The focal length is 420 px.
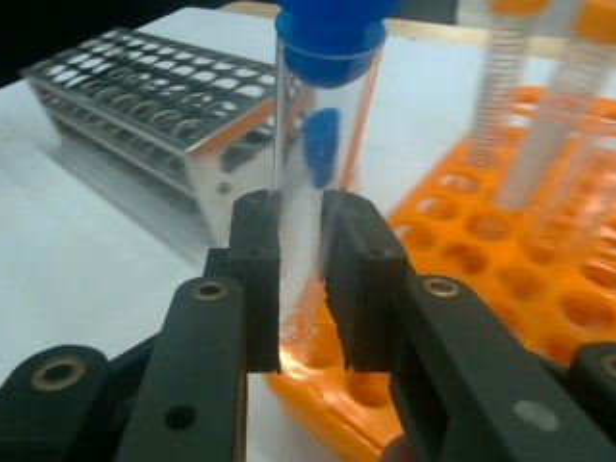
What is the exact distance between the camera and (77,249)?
275 millimetres

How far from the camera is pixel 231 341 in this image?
0.06 m

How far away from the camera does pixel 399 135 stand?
0.34 metres

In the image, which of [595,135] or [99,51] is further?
[99,51]

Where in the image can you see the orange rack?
[536, 318]

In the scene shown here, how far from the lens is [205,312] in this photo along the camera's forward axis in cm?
6.7

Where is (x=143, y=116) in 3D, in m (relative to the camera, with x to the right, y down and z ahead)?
(-0.102, -0.071, 0.249)

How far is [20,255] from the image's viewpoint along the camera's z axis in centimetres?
27.6

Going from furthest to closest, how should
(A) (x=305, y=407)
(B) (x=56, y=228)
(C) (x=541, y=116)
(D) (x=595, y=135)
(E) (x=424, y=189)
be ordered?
(B) (x=56, y=228)
(D) (x=595, y=135)
(E) (x=424, y=189)
(C) (x=541, y=116)
(A) (x=305, y=407)

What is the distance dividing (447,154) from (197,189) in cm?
13.8

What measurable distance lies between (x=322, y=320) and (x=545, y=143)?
0.11 meters

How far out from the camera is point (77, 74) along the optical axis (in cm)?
31.1

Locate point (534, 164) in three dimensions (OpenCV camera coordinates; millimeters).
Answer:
(92, -27, 179)

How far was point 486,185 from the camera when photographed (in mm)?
209

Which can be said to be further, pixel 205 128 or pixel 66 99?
pixel 66 99

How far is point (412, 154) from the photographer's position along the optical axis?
0.32m

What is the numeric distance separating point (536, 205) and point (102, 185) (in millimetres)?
298

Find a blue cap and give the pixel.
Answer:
(332, 43)
